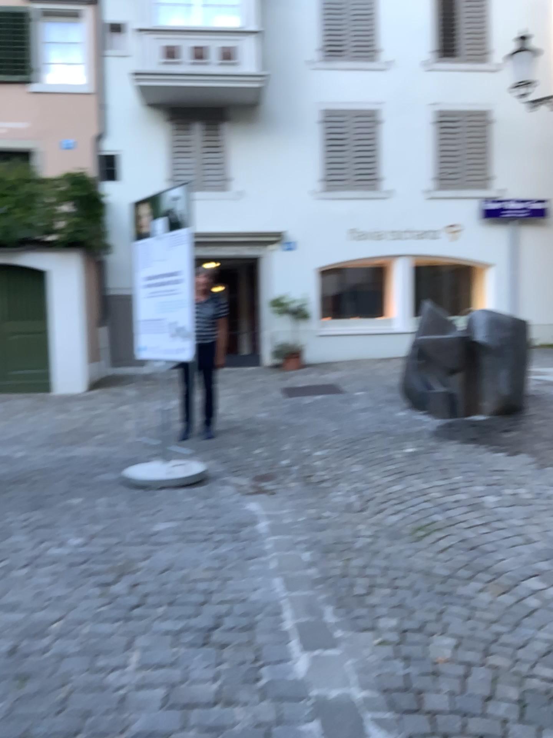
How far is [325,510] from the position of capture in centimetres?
407

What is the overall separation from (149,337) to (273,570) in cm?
238

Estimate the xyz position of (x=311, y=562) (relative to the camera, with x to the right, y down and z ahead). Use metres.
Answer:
(0.19, 1.06, 3.26)

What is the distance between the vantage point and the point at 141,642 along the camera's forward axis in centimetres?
247

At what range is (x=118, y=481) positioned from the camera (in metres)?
4.86

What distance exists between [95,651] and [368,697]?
107 centimetres

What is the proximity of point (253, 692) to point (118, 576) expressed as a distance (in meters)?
1.20

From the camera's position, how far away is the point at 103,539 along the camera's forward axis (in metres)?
3.63

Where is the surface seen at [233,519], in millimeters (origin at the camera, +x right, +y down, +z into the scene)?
(-269, 1009, 3971)

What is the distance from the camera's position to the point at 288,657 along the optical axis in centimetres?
236

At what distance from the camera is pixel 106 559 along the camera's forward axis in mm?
3326

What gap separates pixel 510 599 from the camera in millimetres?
2748

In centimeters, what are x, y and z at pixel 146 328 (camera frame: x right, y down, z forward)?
(-102, -26, 492)

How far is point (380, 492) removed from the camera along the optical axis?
4.35 meters

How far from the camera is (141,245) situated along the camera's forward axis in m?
4.91

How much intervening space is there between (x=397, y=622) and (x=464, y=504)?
1.57m
